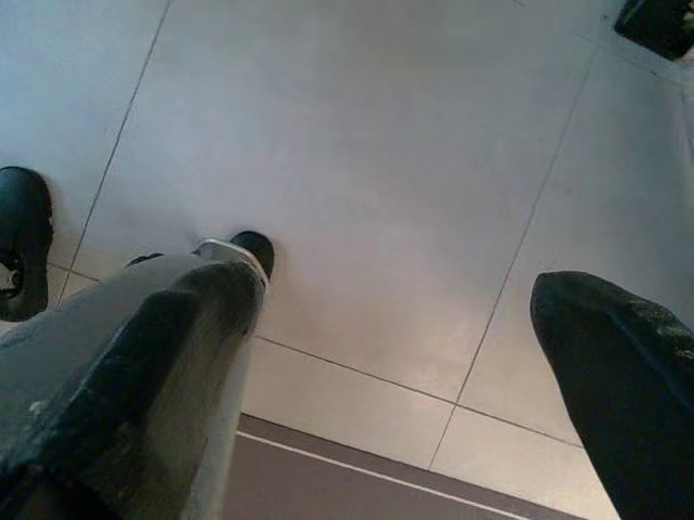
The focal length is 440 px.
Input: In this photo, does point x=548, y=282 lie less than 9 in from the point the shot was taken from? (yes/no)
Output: yes
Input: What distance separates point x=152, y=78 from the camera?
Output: 21.3 in
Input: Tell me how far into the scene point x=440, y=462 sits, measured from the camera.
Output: 26.5 in
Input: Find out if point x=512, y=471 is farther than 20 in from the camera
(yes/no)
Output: yes
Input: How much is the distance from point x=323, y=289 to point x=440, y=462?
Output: 13.0 in
